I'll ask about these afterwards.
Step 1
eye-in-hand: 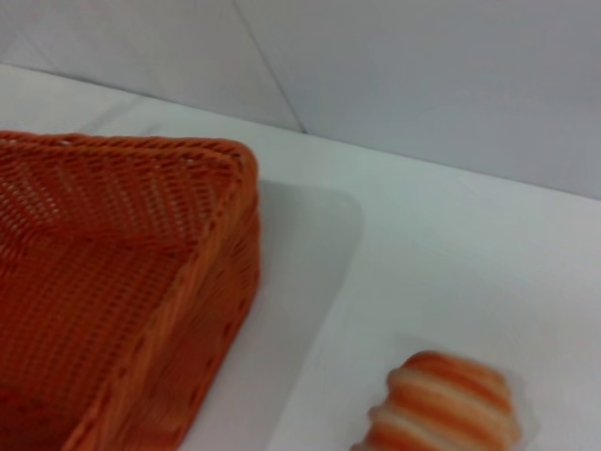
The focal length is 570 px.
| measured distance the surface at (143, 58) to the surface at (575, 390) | 43.8 cm |
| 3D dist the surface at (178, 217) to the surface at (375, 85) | 16.3 cm |
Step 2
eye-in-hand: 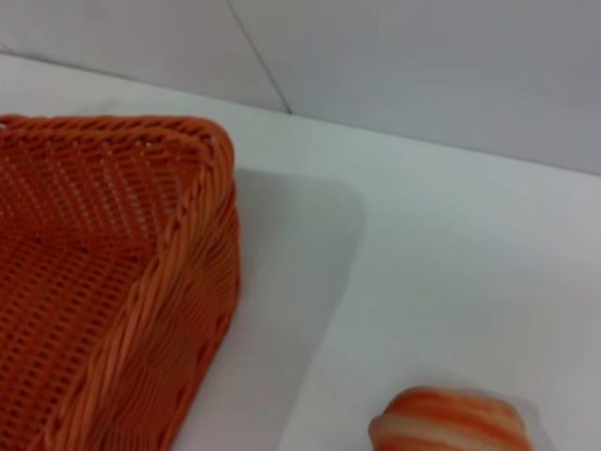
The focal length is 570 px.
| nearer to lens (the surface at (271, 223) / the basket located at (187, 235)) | the basket located at (187, 235) |
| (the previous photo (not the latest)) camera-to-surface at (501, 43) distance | 27.4 cm |
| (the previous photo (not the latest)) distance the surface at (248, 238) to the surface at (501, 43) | 17.0 cm |
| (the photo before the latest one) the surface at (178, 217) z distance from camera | 40.2 cm |
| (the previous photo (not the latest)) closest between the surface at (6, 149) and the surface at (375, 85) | the surface at (375, 85) |
